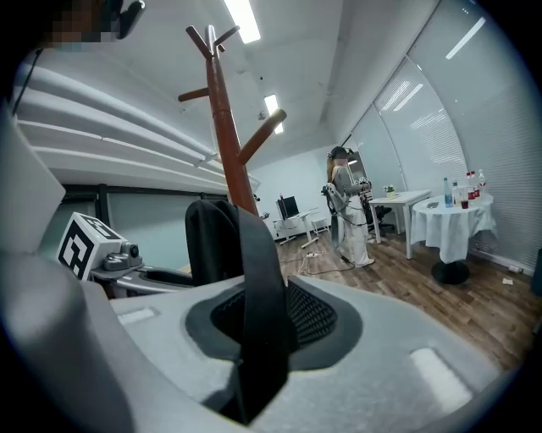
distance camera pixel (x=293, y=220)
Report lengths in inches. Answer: 153.0 inches.
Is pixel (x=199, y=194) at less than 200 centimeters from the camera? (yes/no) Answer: No.
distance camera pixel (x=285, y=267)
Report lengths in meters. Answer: 2.315 meters.
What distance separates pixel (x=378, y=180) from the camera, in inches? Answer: 91.1 inches.
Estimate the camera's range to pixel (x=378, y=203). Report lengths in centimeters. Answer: 161.6 centimeters.
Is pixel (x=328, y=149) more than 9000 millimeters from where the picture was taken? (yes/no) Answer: No.
